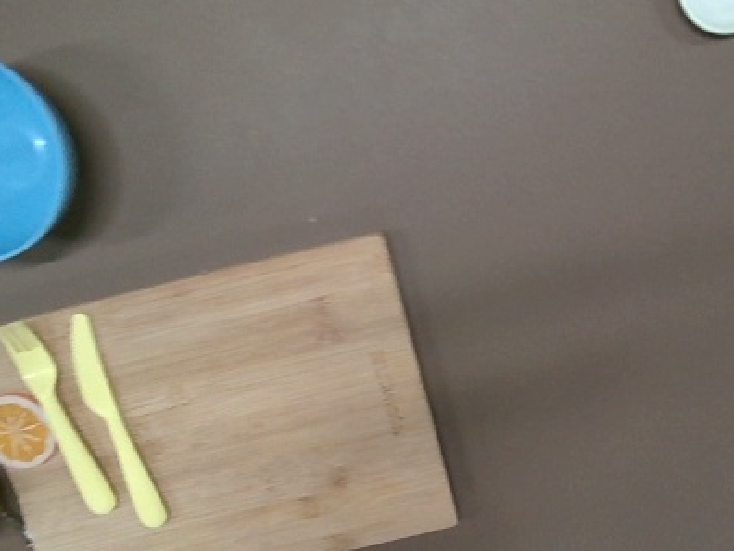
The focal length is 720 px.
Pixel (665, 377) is 0 centimeters above the table.
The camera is 53 centimeters above the table.
